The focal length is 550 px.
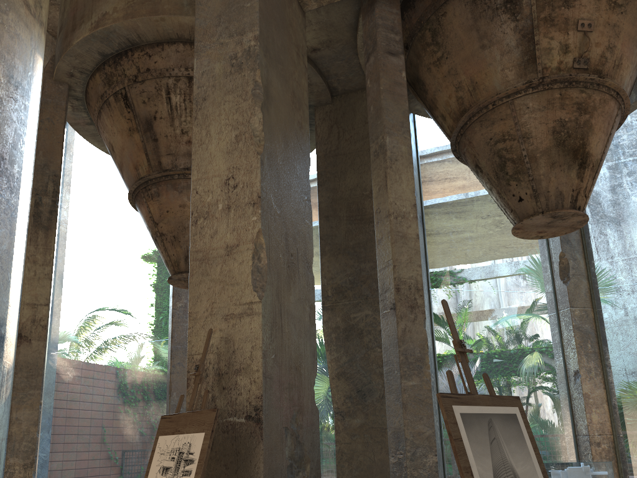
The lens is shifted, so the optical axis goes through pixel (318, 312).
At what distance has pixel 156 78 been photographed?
7037 mm

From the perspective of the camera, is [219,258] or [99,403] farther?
[99,403]

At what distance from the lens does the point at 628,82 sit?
6007 millimetres

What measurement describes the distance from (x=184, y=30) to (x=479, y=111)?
3.72m

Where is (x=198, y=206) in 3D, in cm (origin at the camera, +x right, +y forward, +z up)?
(-95, 434, 84)

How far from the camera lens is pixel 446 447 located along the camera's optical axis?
119 ft

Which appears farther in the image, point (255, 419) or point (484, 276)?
point (484, 276)

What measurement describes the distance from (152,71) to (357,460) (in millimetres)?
5735

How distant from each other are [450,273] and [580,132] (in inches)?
1509

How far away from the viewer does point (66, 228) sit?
35.8 m

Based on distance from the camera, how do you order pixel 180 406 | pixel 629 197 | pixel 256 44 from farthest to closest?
1. pixel 629 197
2. pixel 256 44
3. pixel 180 406

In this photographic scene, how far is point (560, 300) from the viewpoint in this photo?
8462 mm

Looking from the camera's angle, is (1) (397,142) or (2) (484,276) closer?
(1) (397,142)

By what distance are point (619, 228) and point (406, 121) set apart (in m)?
44.3

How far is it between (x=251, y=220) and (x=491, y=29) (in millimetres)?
3653

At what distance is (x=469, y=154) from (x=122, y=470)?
3307 cm

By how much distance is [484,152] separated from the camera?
20.6 ft

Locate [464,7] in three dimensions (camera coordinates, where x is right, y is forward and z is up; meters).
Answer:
(1.57, 5.86, 3.27)

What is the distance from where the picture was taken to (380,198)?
5465 mm

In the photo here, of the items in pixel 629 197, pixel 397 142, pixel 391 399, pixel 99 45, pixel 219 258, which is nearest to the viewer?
pixel 219 258

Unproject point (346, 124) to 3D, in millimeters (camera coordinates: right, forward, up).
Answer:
(420, 8122, 2803)

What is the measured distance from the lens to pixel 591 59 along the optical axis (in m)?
5.64

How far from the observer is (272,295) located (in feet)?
13.6
